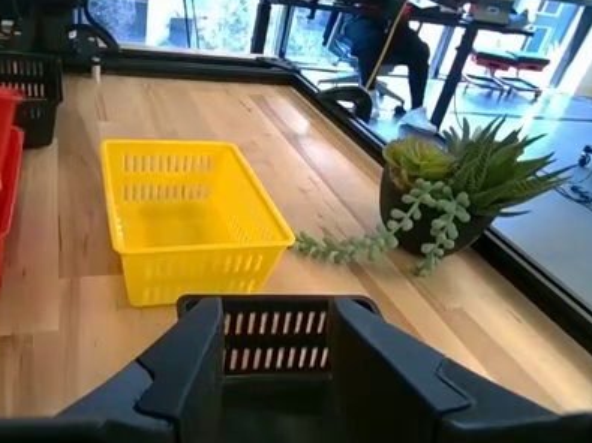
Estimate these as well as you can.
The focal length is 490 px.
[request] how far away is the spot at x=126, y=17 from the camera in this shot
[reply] 349.0 cm.
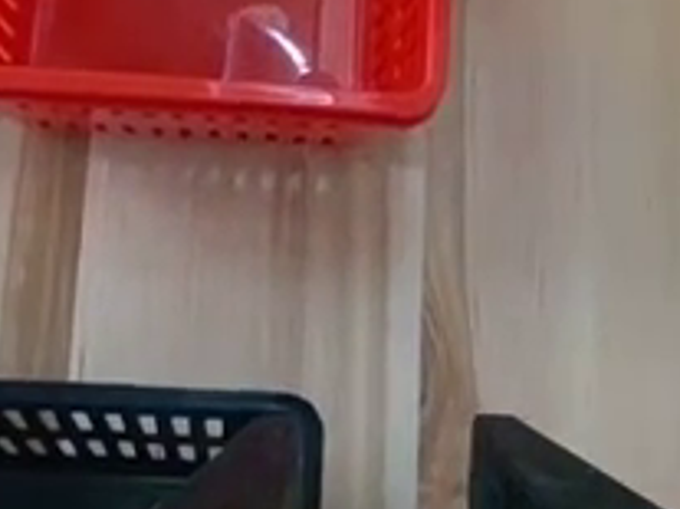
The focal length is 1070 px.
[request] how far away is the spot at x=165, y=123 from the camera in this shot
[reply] 25.3 cm.
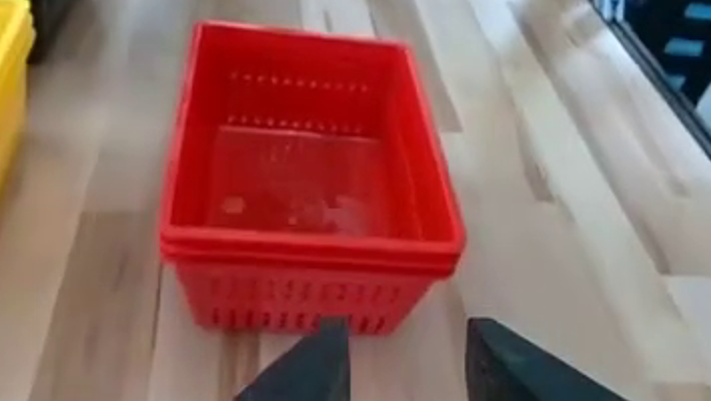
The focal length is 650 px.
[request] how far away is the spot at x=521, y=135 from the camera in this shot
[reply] 45.1 cm.
